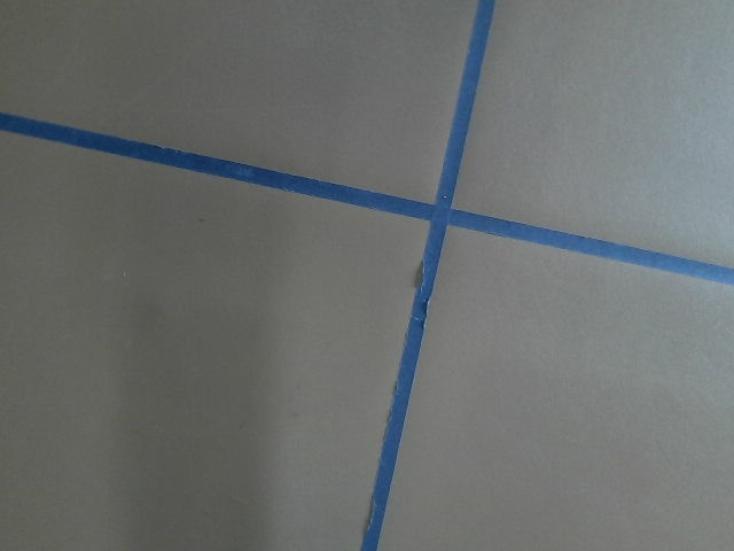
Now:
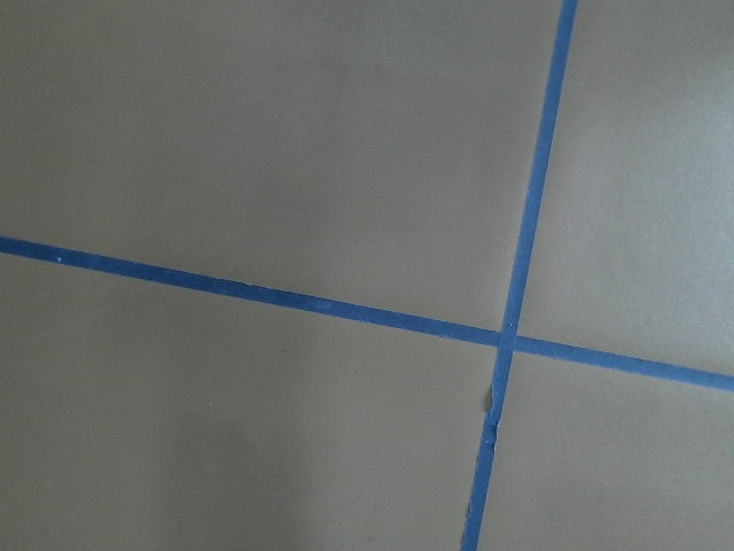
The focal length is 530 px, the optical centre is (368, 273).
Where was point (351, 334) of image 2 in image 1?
[274, 204]
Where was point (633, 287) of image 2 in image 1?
[578, 160]
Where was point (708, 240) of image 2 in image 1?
[662, 110]
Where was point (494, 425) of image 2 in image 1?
[425, 302]
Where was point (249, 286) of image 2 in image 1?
[163, 149]
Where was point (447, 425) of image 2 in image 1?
[375, 301]
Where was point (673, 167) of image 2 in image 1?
[629, 27]
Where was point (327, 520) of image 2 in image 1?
[249, 396]
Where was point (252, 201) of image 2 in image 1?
[165, 55]
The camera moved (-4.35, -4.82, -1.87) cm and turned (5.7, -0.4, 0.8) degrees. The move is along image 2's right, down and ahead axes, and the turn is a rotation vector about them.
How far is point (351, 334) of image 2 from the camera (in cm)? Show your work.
Same point in image 1: (274, 204)
Lens distortion: small
Corrected for the turn = (274, 204) rotated by (-5.7, 0.4, -0.8) degrees = (278, 258)
Disparity in y = 258 - 334 = -76 px
Pixels from centre = 258 - 273 = -15 px
Depth = (focal length × move down - pixels from centre × move ahead) / disparity = (530 × (-4.82) - (-15) × (-1.87)) / (-76) = (-2554.6 - 28.05) / (-76) = -2582.65 / (-76) = 34.0 cm
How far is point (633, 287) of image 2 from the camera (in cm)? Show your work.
Same point in image 1: (578, 160)
Lens distortion: small
Corrected for the turn = (578, 160) rotated by (-5.7, 0.4, -0.8) degrees = (578, 211)
Disparity in y = 211 - 287 = -76 px
Pixels from centre = 211 - 273 = -62 px
Depth = (focal length × move down - pixels from centre × move ahead) / disparity = (530 × (-4.82) - (-62) × (-1.87)) / (-76) = (-2554.6 - 115.94) / (-76) = -2670.54 / (-76) = 35.1 cm
